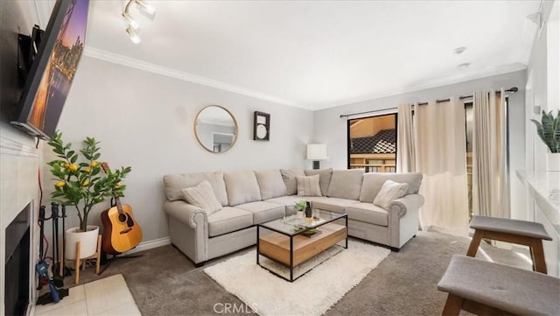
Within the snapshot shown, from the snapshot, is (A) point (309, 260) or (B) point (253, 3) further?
(A) point (309, 260)

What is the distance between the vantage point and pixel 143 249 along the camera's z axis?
2754mm

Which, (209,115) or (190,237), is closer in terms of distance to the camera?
(190,237)

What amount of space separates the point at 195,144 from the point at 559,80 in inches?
148

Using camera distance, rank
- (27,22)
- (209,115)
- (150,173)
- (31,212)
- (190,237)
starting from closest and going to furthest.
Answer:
(27,22) → (31,212) → (190,237) → (150,173) → (209,115)

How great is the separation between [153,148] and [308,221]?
2.16 metres

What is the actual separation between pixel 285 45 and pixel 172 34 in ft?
3.71

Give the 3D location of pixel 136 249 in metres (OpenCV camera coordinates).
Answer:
(-1.73, 1.11, 2.71)

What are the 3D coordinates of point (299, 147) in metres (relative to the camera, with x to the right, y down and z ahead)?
(0.44, -0.23, 5.00)

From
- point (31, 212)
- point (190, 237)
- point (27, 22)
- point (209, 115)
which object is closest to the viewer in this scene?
point (27, 22)

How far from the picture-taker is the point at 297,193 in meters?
4.06

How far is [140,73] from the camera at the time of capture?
282 cm

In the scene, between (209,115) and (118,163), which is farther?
(209,115)

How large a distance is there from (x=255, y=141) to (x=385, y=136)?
8.33 feet

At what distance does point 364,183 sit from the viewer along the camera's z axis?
11.5 ft

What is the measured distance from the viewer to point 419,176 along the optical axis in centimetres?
318

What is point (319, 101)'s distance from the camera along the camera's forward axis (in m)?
4.79

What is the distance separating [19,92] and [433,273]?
10.6 ft

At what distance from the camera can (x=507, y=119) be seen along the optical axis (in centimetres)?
299

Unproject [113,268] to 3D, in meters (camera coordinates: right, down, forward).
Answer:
(-1.70, 1.12, 2.29)

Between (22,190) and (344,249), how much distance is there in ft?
9.03

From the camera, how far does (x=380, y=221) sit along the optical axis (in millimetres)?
2756

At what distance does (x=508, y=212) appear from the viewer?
2867 mm
